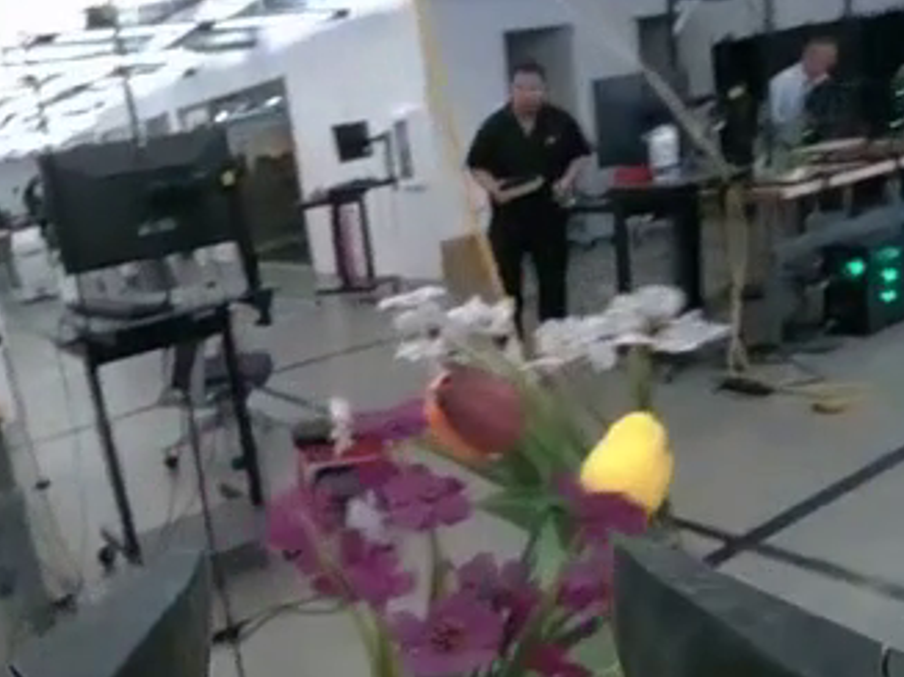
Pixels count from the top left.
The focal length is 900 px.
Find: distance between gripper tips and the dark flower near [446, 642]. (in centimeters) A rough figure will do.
21 cm
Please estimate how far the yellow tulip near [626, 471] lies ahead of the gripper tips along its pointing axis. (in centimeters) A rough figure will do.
26 cm
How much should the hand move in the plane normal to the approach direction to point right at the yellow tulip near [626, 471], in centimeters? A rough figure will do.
12 cm to the right and 10 cm down
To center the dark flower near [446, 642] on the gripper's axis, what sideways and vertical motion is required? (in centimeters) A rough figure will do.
3 cm to the right and 12 cm down
